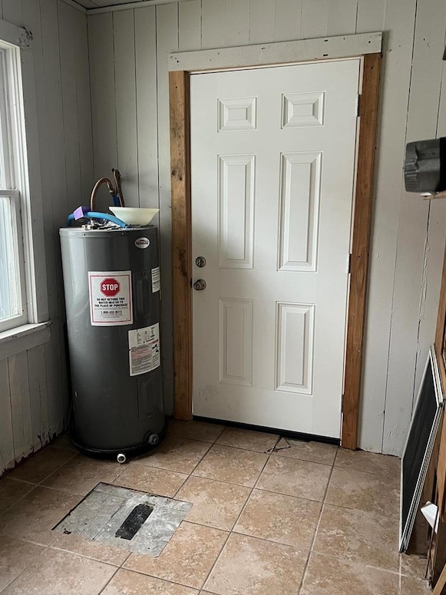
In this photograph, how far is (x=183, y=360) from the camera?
9.53ft

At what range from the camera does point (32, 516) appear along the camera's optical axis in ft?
6.89

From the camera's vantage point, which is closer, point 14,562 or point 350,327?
point 14,562

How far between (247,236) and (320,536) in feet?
4.93

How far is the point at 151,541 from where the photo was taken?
195 cm

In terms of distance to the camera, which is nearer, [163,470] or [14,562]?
[14,562]

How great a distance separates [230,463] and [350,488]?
61 centimetres

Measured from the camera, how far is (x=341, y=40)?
229cm

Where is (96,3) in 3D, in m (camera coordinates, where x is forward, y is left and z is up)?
(2.61, 0.69, 1.61)

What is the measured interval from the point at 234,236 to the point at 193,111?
712 mm

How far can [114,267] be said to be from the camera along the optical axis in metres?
2.33

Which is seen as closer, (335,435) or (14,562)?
(14,562)

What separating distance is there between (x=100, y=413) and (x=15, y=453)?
0.47 metres

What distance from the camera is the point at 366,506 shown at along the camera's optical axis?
2183 millimetres

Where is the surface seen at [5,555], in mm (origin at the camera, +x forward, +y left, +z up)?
(1873, 849, -1007)

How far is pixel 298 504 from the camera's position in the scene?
2.19 m

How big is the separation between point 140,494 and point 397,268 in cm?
166

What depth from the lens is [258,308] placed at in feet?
8.90

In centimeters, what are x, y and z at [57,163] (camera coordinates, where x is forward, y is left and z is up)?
(259, 89, 72)

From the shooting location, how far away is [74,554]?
6.16 feet

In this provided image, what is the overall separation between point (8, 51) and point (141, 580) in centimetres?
237
